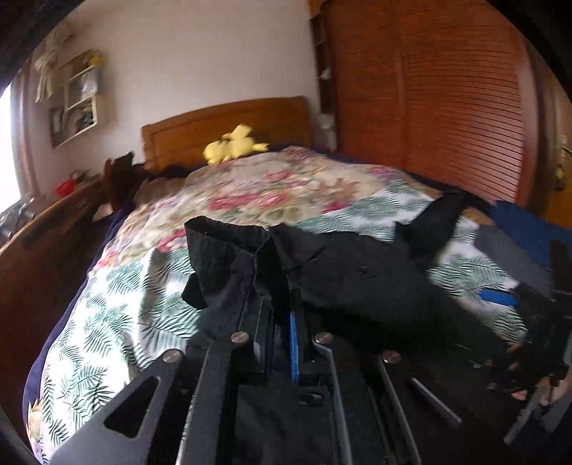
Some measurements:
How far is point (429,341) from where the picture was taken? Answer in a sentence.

Along the camera's viewing axis, point (429,341) is 25.1 cm out.

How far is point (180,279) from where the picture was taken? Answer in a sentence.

Along the camera's viewing axis, point (180,279) is 48.2 cm out.

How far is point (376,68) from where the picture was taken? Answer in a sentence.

Along the camera's viewing axis, point (376,68) is 90.8 cm out.

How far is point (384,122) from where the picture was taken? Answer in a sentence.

Along the camera's viewing axis, point (384,122) is 105.9 cm out.

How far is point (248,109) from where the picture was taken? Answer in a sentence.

Along the camera's viewing axis, point (248,109) is 157.7 cm out.

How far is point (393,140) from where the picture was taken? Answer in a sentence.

Along the camera's viewing axis, point (393,140) is 104.3 cm out.

